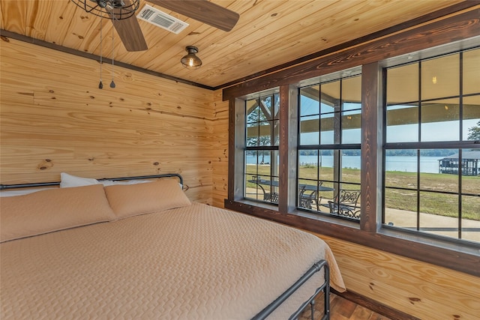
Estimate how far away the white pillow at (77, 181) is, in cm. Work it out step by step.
Endpoints: (60, 181), (100, 183)
Physical size: about 37.8 cm
Apparent size = sqrt((100 - 60)^2 + (183 - 181)^2) = 40 px
Focal length: about 220 px
Distance = focal length * physical size / apparent size = 220 * 37.8 / 40 = 207.9 cm
